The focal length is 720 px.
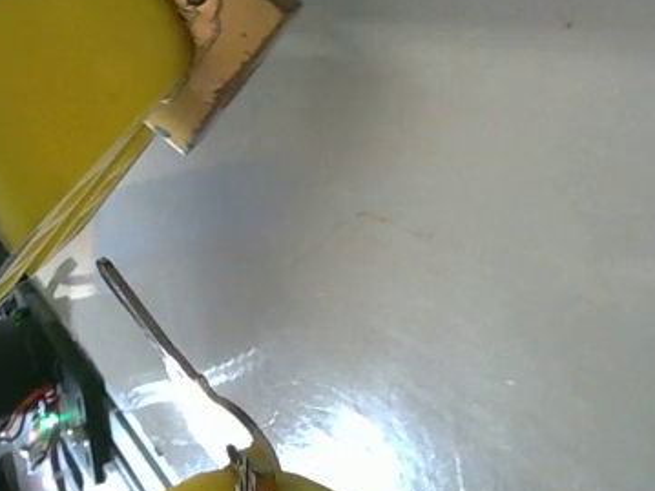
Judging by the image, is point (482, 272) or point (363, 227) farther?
point (363, 227)

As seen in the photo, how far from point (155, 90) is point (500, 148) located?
0.05m

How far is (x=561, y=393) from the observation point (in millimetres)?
108

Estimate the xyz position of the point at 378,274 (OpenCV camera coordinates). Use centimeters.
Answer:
(0.9, 0.6, 13.8)

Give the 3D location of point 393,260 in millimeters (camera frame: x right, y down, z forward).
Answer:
(12, 3, 134)

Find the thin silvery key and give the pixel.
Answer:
(174, 355)

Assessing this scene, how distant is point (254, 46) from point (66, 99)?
2.7 centimetres

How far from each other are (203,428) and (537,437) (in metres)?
0.15

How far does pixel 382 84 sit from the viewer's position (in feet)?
0.41

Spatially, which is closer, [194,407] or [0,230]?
[0,230]

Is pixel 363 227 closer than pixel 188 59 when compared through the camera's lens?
No

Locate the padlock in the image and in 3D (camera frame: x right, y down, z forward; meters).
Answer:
(210, 8), at (-0.016, -0.033, 0.098)

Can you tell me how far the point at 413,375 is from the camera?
5.36 inches

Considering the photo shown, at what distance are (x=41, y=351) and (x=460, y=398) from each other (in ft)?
1.12

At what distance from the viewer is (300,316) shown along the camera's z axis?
16.6cm

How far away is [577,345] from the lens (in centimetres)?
10.4

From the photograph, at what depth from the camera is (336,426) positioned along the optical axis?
0.537ft

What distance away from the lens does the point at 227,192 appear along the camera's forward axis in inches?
7.24

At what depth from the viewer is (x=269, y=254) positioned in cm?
17.2
